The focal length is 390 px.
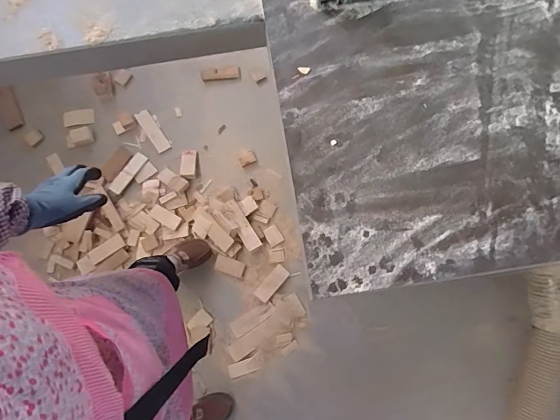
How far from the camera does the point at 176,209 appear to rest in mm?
1315

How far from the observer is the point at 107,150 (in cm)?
136.8

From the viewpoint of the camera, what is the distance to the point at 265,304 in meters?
1.248

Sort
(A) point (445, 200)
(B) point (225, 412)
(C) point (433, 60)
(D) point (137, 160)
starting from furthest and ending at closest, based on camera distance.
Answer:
(D) point (137, 160) > (B) point (225, 412) > (C) point (433, 60) > (A) point (445, 200)

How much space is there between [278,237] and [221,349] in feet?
1.315

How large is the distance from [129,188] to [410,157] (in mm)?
1038

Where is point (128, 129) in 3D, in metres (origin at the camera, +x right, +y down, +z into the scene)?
(-0.536, -0.286, 1.377)

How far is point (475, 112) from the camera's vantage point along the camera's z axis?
1.893 ft

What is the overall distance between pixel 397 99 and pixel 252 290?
2.795 ft

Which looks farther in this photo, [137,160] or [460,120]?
[137,160]

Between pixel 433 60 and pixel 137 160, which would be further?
pixel 137 160

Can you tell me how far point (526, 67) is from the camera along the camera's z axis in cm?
59.3

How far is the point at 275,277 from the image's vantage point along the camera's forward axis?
1.274 metres

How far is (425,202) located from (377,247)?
95mm

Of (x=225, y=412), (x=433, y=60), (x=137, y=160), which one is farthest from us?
(x=137, y=160)

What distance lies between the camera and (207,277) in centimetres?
128.0

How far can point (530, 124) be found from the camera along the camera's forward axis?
0.570 m

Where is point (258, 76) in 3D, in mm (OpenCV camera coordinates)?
(-79, -492, 1435)

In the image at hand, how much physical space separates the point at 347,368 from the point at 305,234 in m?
0.924

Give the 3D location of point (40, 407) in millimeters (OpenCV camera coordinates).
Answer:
(-151, 124, 245)

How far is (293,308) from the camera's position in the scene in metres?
1.249

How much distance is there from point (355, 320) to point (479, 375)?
1.306ft

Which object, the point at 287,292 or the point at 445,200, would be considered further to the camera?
the point at 287,292
